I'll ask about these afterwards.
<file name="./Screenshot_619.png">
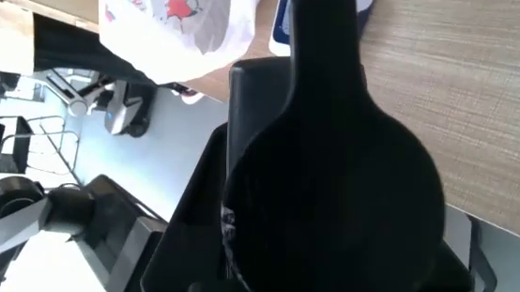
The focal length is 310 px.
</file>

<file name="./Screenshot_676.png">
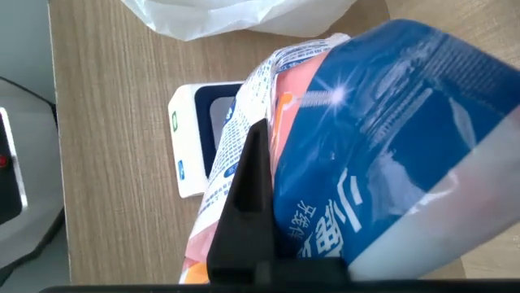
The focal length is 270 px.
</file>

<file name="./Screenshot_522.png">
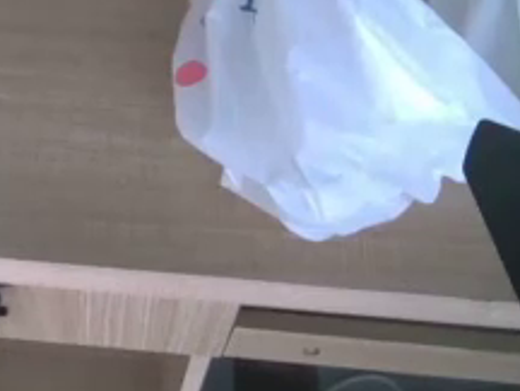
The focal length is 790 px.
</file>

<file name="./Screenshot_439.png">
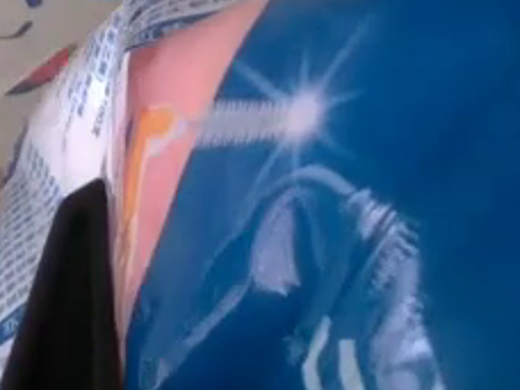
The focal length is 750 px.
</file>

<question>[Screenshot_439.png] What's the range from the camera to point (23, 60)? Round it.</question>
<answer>Close to 0.20 m.</answer>
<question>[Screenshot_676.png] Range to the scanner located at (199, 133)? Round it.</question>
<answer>Somewhere near 0.22 m.</answer>
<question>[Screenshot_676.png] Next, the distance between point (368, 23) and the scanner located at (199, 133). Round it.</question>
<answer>My estimate is 0.37 m.</answer>
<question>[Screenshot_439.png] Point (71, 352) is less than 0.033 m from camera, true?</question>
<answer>no</answer>
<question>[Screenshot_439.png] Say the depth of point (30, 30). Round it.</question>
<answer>0.19 m or so.</answer>
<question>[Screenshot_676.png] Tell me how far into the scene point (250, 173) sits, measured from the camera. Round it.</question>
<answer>The depth is 0.09 m.</answer>
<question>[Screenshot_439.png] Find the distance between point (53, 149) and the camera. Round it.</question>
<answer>Around 0.13 m.</answer>
